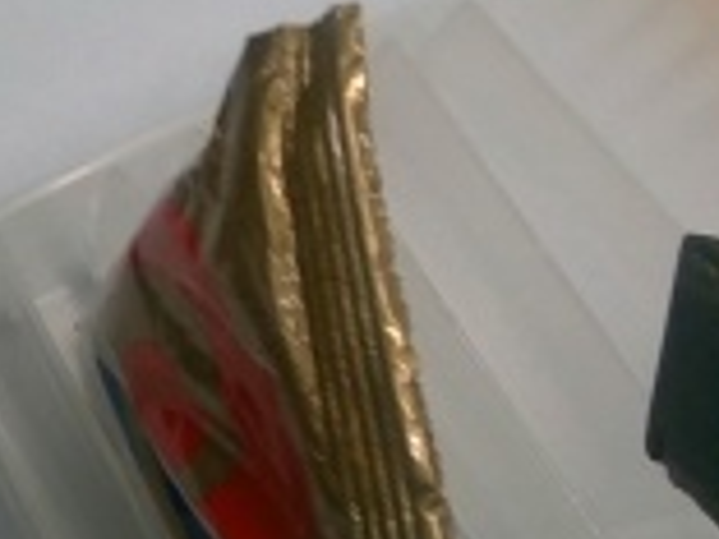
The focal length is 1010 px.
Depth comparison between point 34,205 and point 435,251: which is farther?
That would be point 435,251.
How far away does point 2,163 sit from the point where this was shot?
27.4 cm from the camera.
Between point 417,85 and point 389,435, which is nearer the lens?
Point 389,435 is closer to the camera.
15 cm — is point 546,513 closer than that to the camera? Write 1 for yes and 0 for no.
0
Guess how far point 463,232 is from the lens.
The camera is 28.7 cm from point 463,232.
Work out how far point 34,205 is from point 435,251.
About 11.2 cm apart.
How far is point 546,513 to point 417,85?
Estimated: 12.2 cm.
